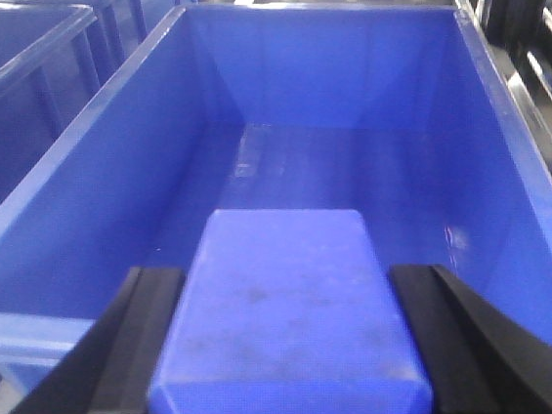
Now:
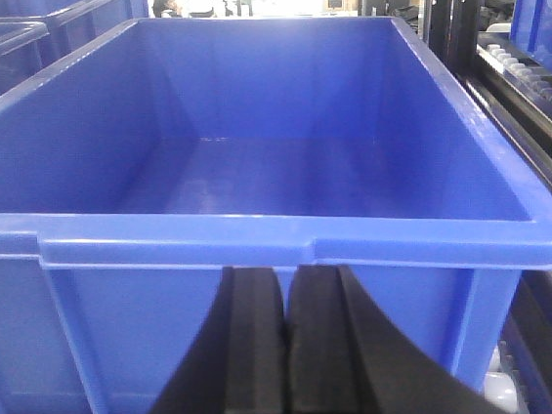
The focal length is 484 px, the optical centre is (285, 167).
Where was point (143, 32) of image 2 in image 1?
[190, 21]
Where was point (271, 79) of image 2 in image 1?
[320, 69]
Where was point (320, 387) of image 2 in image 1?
on the gripper
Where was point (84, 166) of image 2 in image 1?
[139, 180]
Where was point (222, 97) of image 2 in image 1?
[269, 85]
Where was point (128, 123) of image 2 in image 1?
[178, 120]
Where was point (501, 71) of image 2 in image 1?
out of view
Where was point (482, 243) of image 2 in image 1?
hidden
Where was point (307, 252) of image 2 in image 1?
hidden
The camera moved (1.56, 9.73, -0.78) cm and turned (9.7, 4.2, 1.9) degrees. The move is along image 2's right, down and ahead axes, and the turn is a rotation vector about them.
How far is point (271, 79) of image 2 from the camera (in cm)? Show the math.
Match in image 1: (320, 69)
Lens distortion: small
Without the rotation = (320, 69) rotated by (-9.7, -4.2, -1.9) degrees = (282, 152)
Parallax in y = 152 - 79 = 73 px
Pixels from centre = 152 - 167 = -15 px
Depth = (focal length · move down - pixels from centre · move ahead) / parallax = (484 · 9.73 - (-15) · (-0.78)) / 73 = (4709.32 - 11.7) / 73 = 4697.62 / 73 = 64.4 cm
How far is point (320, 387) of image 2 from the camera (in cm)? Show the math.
Match in image 1: it moves with the camera, so can't triangulate
Depth by eye ≈ 7.2 cm
